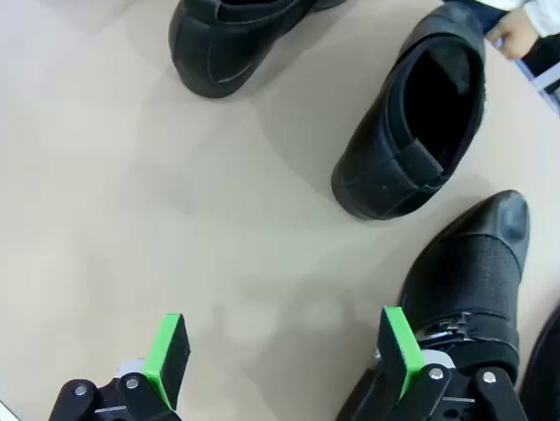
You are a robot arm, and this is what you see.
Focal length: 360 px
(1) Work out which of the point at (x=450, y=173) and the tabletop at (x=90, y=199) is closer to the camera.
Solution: point at (x=450, y=173)
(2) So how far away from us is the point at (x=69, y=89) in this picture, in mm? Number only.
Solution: 260
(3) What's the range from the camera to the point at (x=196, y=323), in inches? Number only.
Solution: 9.7
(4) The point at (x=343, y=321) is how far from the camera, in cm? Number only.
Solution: 26.4
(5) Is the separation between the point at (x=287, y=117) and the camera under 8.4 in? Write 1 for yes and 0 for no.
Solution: 0
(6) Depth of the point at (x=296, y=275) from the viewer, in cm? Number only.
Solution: 26.5
